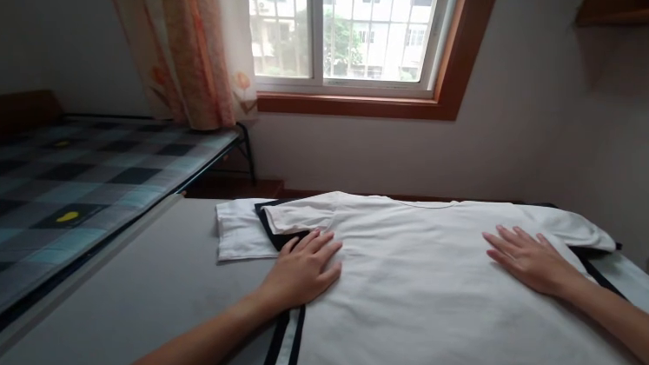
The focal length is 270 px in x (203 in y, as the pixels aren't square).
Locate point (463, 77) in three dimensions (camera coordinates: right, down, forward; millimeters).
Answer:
(557, -554, 996)

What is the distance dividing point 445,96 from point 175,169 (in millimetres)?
1068

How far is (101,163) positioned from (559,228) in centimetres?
127.6

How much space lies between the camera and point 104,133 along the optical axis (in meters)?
1.209

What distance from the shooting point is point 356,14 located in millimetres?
5844

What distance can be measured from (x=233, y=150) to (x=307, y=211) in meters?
0.784

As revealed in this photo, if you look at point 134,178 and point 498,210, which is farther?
point 134,178

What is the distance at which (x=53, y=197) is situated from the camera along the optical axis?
2.601 ft

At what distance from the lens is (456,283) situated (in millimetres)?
401

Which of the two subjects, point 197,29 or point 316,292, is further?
point 197,29

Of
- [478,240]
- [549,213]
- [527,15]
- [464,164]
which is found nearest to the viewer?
[478,240]

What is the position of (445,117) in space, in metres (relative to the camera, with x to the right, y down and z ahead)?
(0.534, -0.381, 1.127)

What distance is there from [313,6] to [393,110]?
23.96 inches

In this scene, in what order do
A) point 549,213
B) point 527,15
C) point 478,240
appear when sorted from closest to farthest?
point 478,240 → point 549,213 → point 527,15

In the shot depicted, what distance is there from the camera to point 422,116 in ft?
3.735

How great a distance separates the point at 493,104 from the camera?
103.7cm

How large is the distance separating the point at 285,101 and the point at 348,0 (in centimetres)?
697.3

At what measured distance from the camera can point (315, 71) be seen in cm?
115.4

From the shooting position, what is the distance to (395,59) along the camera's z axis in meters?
5.844

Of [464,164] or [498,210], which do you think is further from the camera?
[464,164]

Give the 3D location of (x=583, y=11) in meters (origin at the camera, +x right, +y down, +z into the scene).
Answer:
(0.855, -0.746, 0.753)

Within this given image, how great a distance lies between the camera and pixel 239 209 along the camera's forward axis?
578mm

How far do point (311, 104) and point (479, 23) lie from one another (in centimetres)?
74.8
